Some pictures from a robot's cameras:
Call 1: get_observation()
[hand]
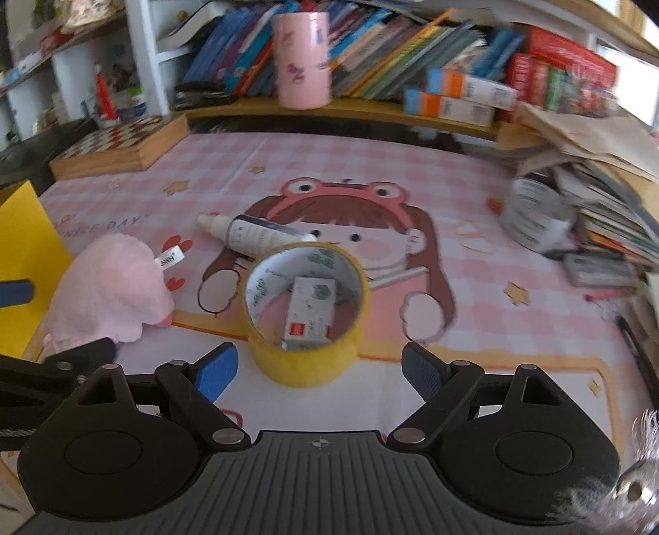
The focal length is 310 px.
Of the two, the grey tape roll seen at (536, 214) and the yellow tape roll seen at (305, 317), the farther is the grey tape roll.
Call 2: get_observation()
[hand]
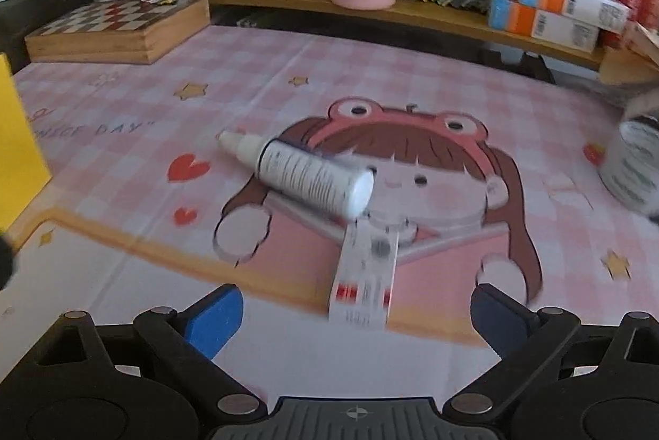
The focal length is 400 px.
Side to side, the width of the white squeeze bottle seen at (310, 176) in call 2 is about 3.1 cm.
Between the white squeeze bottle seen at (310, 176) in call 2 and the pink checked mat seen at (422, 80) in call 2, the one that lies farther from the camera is the pink checked mat.
